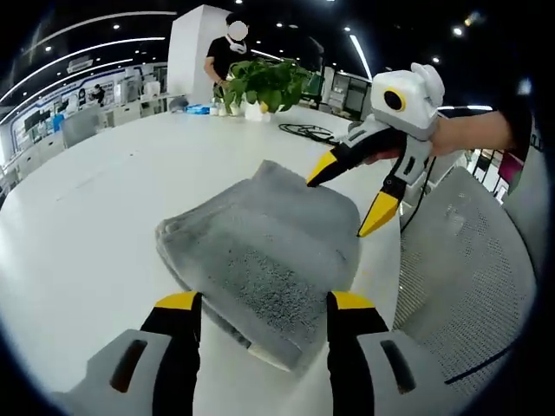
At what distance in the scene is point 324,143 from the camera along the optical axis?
607mm

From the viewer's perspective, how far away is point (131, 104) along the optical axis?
1725 millimetres

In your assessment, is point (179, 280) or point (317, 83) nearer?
point (179, 280)

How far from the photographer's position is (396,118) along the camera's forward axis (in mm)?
155

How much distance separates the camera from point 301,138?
60.8cm

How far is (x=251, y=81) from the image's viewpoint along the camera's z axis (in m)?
0.58

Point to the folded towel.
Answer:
(260, 251)

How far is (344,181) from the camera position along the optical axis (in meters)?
0.38

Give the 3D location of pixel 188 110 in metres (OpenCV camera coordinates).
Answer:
(-0.463, -0.557, 0.825)

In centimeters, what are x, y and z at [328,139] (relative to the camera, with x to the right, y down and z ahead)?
(19.8, -25.7, 60.3)

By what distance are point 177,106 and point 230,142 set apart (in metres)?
0.70

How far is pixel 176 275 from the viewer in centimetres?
15.7

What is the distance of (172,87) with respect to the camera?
289.1 centimetres

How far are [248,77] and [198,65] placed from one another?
3.17 m

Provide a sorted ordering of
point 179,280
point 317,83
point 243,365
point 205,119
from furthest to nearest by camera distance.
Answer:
point 317,83
point 205,119
point 179,280
point 243,365

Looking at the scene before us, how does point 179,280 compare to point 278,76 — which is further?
point 278,76

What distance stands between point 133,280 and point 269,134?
0.56 m

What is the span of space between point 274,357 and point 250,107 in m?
0.83
